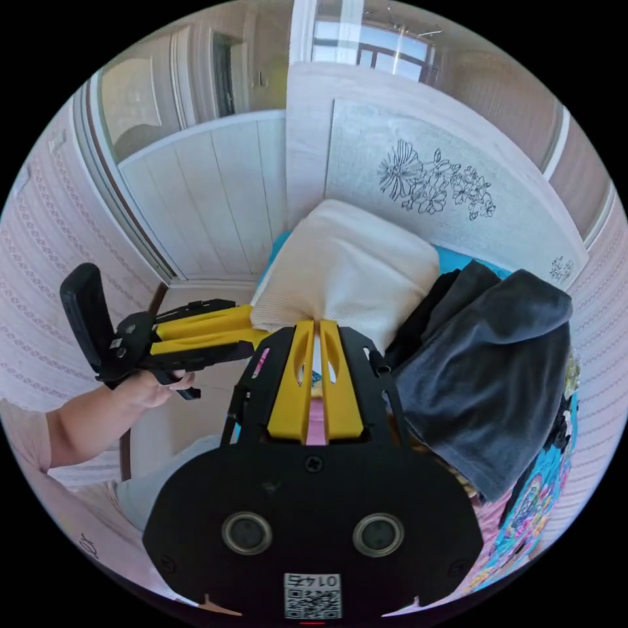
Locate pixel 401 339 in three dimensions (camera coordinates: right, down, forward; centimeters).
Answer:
(11.8, 2.5, 22.4)

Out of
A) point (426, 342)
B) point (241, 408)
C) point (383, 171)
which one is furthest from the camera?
point (383, 171)

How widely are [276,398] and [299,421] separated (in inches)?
0.54

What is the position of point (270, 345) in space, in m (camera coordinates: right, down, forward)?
(-0.022, 0.013, 0.095)

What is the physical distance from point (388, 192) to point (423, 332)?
1.249 feet

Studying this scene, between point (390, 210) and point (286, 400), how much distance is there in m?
0.537

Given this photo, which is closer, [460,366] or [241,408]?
[241,408]

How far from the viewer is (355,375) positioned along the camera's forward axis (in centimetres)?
7.8

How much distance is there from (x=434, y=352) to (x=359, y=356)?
142 millimetres

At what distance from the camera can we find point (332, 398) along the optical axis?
7.0 cm

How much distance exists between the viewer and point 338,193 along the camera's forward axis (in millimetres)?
409

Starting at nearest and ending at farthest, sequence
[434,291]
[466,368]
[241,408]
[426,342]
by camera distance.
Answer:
[241,408] → [466,368] → [426,342] → [434,291]

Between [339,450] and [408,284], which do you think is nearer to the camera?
[339,450]

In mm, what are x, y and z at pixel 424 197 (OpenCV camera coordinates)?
(292, -318, 358)

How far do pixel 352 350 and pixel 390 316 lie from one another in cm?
16.4

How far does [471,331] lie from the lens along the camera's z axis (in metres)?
0.145

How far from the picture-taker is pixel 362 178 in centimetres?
35.6

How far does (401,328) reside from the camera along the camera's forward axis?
0.233 meters

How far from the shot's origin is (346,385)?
7.4cm

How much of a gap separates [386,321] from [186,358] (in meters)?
0.230

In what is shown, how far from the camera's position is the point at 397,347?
0.735ft

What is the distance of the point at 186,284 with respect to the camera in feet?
3.923
